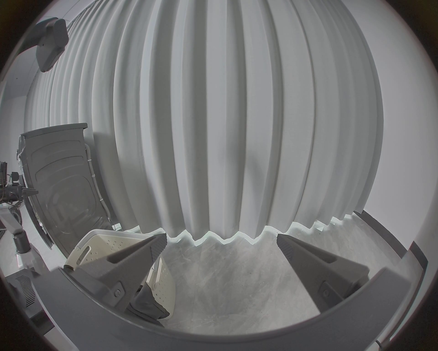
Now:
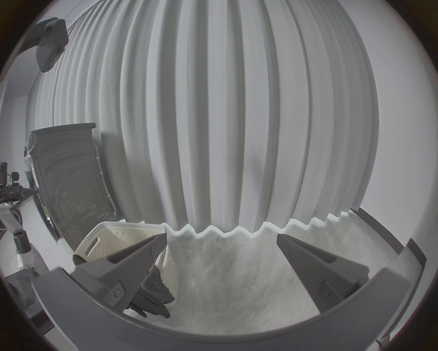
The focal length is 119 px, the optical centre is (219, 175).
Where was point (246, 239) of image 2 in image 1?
[247, 245]
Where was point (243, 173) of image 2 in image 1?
[244, 175]
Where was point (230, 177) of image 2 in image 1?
[230, 180]
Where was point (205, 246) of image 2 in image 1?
[204, 253]
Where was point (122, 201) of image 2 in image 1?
[116, 205]
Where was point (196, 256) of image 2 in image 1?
[194, 264]
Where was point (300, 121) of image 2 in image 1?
[305, 120]
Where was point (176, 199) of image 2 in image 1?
[172, 203]
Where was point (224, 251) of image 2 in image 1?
[223, 258]
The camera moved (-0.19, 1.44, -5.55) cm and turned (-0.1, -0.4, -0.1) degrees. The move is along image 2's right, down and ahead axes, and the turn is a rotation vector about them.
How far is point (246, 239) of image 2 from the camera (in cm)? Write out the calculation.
Same point in image 1: (247, 245)
Lens distortion: too large to triangulate
Depth ≈ 76.7 cm
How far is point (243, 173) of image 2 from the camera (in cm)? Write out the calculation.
Same point in image 1: (244, 175)
Lens distortion: small
Corrected for the turn = (244, 175) rotated by (0.1, 0.4, 0.1) degrees = (245, 175)
Parallax in x = 245 - 243 = 2 px, too small to triangulate
Depth ≈ 72.1 cm
